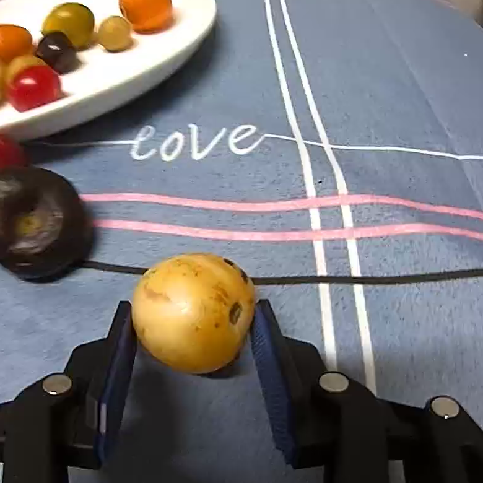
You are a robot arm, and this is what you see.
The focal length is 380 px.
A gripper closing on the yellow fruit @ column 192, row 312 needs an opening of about 3.6 cm.
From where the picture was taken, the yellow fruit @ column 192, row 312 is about 10.0 cm away.
